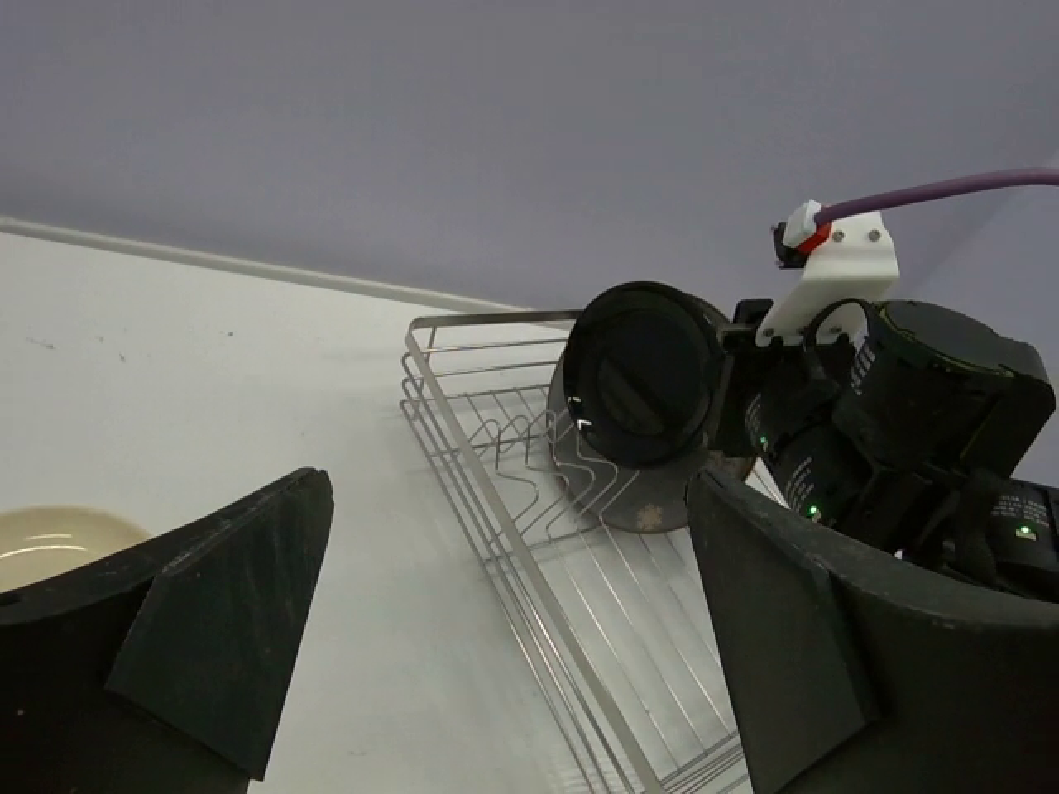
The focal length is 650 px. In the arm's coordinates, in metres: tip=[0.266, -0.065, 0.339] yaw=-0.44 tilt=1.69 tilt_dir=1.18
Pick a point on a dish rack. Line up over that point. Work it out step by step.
Dish rack: pixel (604, 604)
Where the gripper would land: below the image
Gap right in the image ≈ 0.203 m
Gap up in the image ≈ 0.185 m
Image right, in the arm's axes = (cos(yaw), sin(yaw)) = (cos(-0.44), sin(-0.44)) = (0.905, -0.426)
Image up, in the arm's axes = (-sin(yaw), cos(yaw)) = (0.426, 0.905)
Move = gap right · image right + gap up · image up = 0.203 · (0.905, -0.426) + 0.185 · (0.426, 0.905) = (0.263, 0.081) m
Target = tip + move = (0.266, -0.065) + (0.263, 0.081) = (0.529, 0.016) m
Length of the move = √(0.263² + 0.081²) = 0.275 m
Already lined up (within 0.02 m)? 0.275 ≥ 0.02, so no
